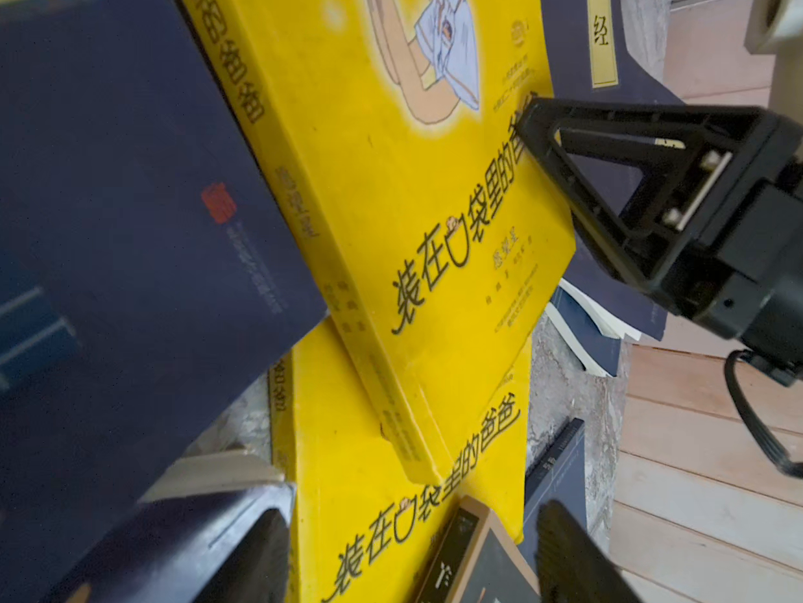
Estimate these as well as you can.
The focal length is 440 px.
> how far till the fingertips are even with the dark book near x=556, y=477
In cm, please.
15.2 centimetres along the approach axis.
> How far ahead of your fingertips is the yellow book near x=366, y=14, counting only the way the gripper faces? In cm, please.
Looks like 6.1 centimetres.
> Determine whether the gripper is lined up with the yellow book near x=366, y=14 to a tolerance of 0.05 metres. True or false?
False
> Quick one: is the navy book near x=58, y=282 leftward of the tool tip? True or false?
True
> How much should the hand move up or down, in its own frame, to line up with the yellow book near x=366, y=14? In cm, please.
The gripper should go 9.3 centimetres up.
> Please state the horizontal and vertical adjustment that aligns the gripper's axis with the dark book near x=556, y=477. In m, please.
It's 0.101 metres right and 0.171 metres down in the gripper's frame.
